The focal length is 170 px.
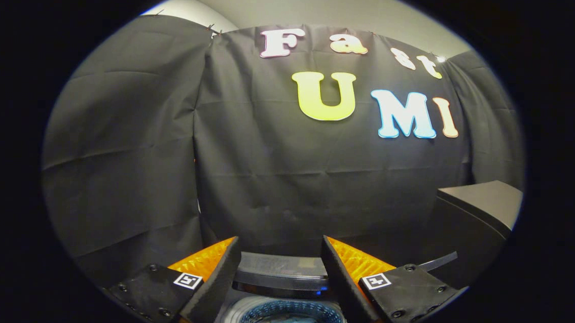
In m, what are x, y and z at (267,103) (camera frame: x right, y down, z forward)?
(-0.091, -0.323, 0.746)

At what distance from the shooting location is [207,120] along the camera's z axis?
0.680 meters

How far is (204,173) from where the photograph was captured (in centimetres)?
66.1

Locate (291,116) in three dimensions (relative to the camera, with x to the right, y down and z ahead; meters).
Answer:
(0.020, -0.246, 0.756)

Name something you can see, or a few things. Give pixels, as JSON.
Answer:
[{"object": "lid", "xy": [483, 197]}, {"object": "top-loading washing machine", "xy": [281, 278]}]

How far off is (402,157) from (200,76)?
3.756ft

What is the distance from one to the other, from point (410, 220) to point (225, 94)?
1225 millimetres

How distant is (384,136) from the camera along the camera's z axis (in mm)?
713

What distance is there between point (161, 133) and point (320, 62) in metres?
0.873

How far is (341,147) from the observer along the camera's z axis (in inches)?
29.40

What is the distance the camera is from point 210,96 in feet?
2.273

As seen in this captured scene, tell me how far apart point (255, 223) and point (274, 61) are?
3.184 feet

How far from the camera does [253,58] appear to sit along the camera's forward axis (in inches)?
29.35

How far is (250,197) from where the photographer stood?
724mm

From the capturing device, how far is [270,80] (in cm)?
75.2
